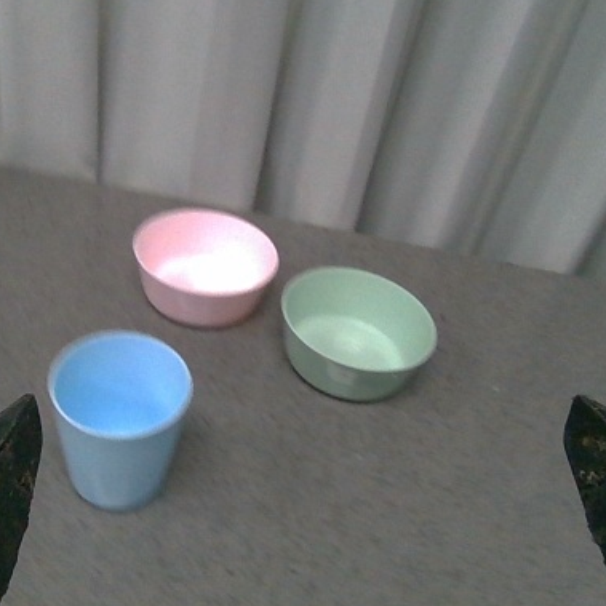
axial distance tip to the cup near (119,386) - 231 mm.
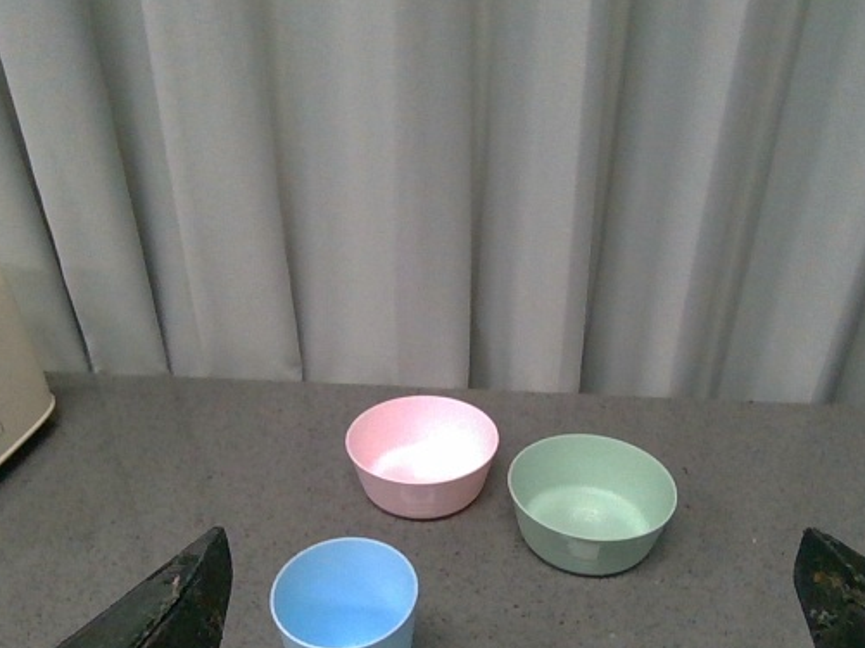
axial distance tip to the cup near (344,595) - 216 mm.
